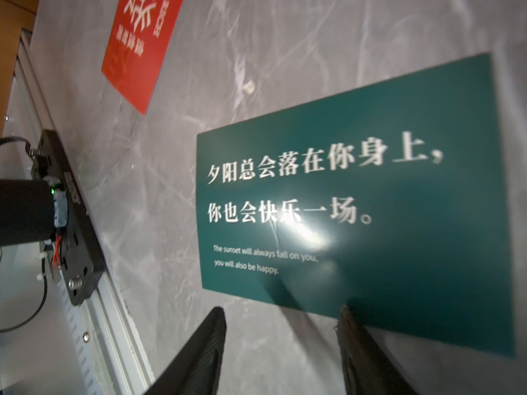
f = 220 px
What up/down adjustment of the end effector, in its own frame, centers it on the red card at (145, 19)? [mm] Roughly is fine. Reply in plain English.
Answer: For the arm to point straight at the red card at (145, 19), its up/down shift in the end effector's frame is 124 mm up.
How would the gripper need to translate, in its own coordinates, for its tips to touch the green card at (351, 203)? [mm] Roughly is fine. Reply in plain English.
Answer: The three-part move needed to put the fingertips on the green card at (351, 203) is 30 mm to the right, 41 mm up and 22 mm forward.
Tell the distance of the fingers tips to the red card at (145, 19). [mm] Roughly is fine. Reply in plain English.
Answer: Measured from the fingertips, the red card at (145, 19) is 219 mm away.
